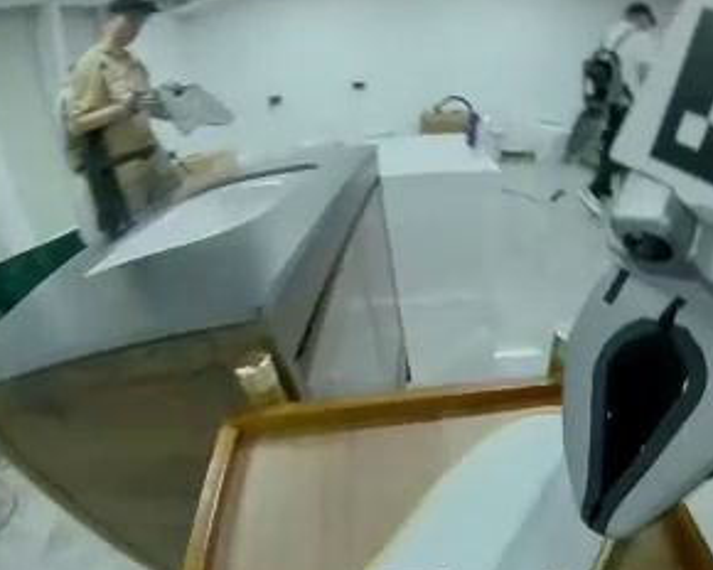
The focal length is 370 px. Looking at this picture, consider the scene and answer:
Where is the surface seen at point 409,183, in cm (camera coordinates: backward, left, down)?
(-160.3, -20.3, -42.7)

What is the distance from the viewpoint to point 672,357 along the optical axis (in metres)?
0.108

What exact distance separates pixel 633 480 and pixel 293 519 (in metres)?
0.196

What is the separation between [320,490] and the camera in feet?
0.724

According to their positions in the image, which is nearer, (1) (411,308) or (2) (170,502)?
(2) (170,502)

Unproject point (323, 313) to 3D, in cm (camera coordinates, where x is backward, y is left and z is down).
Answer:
(-42.4, 3.6, 3.0)

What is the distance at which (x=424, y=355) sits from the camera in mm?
1528

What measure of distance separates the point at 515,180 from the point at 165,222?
3809 millimetres

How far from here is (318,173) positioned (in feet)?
2.354

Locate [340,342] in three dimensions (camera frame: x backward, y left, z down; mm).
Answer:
(-480, 21, 71)

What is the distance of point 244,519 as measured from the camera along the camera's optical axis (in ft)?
0.697

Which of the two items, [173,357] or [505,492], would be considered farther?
[173,357]

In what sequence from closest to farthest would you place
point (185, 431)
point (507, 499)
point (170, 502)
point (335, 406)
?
point (507, 499) < point (335, 406) < point (185, 431) < point (170, 502)

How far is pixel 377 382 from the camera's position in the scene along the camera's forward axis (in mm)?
682

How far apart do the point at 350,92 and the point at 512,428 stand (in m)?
5.268

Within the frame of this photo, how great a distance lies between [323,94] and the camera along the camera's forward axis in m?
4.903

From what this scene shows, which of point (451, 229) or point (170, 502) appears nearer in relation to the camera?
point (170, 502)

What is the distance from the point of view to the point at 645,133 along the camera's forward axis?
10.0 cm

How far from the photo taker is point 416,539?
0.584ft

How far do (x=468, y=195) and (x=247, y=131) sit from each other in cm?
447.0

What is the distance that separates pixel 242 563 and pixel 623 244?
254 millimetres

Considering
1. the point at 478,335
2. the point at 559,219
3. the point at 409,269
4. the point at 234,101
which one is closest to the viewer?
the point at 478,335

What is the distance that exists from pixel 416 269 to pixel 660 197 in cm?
170.0
